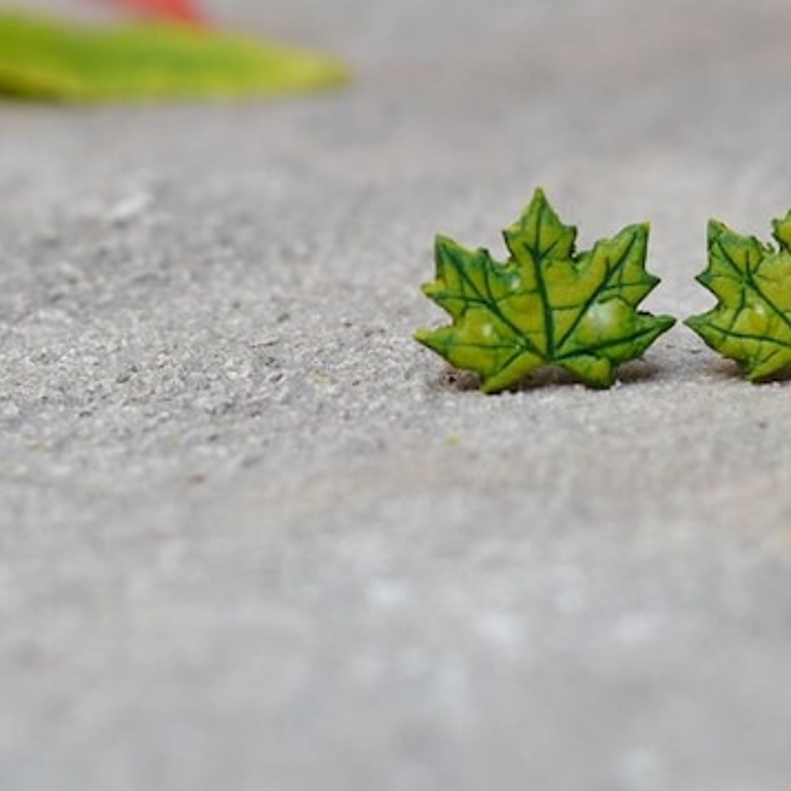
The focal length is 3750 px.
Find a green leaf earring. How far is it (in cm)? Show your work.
Location: (543, 302)
Opposite edges: (415, 335), (656, 284)
Size in the image = sqrt((656 - 415)^2 + (335 - 284)^2) = 246 px
Actual size ≈ 1.2 cm
Depth = focal length * actual size / size in the image = 3750 * 1.2 / 246 = 18.3 cm
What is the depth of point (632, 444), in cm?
17.1
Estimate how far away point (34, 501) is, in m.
0.169
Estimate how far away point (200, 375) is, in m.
0.181
